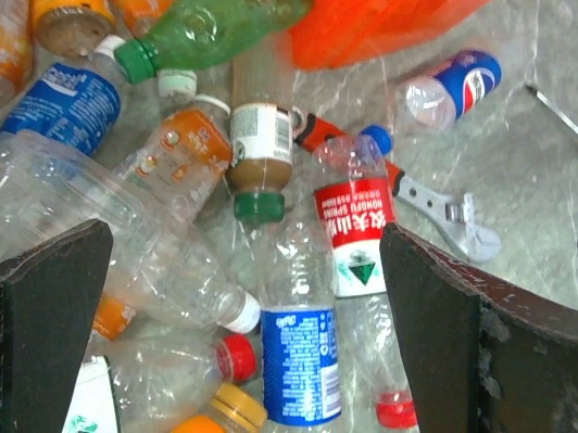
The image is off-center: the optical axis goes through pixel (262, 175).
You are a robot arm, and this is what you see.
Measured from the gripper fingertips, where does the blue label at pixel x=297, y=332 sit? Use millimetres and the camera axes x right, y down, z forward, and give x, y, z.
(30, 93, 181)

